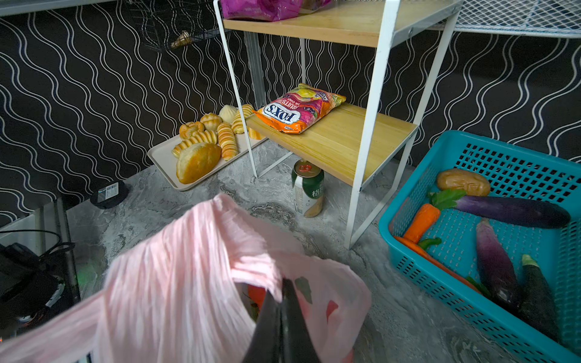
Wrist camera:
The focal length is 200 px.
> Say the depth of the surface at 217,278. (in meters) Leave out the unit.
0.093
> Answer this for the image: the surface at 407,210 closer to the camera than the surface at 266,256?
no
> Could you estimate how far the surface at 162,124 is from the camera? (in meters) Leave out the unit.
0.671
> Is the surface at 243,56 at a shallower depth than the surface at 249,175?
no
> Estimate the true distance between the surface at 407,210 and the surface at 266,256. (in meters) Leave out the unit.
0.364
